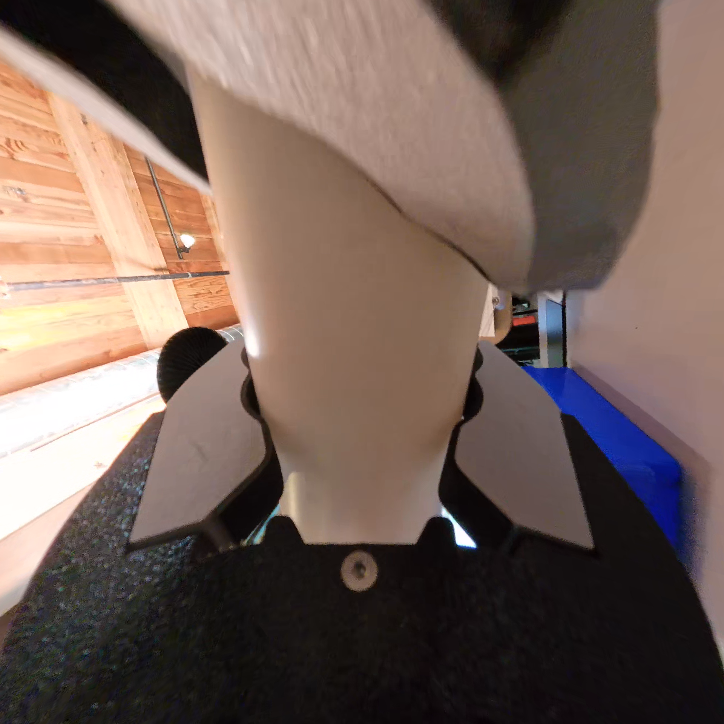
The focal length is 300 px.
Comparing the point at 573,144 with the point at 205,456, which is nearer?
the point at 573,144

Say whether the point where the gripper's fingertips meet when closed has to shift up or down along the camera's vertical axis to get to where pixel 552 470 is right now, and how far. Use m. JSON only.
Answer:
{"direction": "down", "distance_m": 0.035}

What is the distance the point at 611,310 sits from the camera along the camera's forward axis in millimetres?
333

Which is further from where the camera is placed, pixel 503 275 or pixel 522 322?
pixel 522 322

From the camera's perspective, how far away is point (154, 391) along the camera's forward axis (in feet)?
6.184

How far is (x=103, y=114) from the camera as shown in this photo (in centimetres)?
7.1

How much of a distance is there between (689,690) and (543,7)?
0.257 ft

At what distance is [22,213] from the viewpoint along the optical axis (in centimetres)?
196.5

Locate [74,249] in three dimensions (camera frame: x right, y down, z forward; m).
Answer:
(-2.103, -0.822, 2.218)

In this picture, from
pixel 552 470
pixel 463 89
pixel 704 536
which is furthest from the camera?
pixel 704 536

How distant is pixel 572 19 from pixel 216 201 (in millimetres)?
63

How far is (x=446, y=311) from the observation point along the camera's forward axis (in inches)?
2.55

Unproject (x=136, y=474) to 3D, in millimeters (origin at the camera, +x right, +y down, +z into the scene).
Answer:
(-50, 25, 68)

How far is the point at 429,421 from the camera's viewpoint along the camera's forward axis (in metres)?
0.080

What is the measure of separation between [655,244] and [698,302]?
0.221 feet

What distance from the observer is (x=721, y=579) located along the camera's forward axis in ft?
0.717

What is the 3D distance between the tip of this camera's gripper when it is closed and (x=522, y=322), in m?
1.073

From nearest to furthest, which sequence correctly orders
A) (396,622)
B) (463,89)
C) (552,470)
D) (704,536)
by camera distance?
(463,89) → (396,622) → (552,470) → (704,536)

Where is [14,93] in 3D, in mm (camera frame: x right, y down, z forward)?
(-2267, -1754, 1984)

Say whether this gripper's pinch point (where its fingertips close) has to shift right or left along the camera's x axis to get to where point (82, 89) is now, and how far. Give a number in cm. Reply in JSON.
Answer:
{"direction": "left", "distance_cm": 5.7}

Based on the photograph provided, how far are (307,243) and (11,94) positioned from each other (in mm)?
3423

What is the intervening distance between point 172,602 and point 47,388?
1.994m

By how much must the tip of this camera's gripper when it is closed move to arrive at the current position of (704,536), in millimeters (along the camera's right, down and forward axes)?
(261, 143, 88)

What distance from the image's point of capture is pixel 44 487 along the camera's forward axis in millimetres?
1532

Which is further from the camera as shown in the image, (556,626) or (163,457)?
(163,457)

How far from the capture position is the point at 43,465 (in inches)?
60.50

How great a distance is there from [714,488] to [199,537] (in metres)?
0.327
